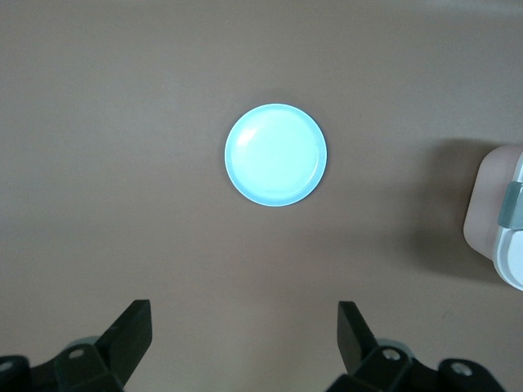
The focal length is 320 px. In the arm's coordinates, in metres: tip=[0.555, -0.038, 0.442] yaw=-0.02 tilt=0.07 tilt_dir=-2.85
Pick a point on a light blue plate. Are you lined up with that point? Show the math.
Light blue plate: at (276, 154)
Where the gripper would land: (273, 207)
Error right in the image: about 0.008 m
Error up in the image: about 0.098 m
Image right, in the arm's axes = (cos(yaw), sin(yaw)) = (cos(-0.02), sin(-0.02)) = (1.000, -0.020)
Image up, in the arm's axes = (-sin(yaw), cos(yaw)) = (0.020, 1.000)
Move = error right * image right + error up * image up = 0.008 * (1.000, -0.020) + 0.098 * (0.020, 1.000) = (0.010, 0.098) m
Goal = tip + move = (0.555, -0.038) + (0.010, 0.098) = (0.565, 0.060) m
Length of the move = sqrt(0.010^2 + 0.098^2) = 0.099 m
Lined up (within 0.02 m)? 0.099 >= 0.02, so no
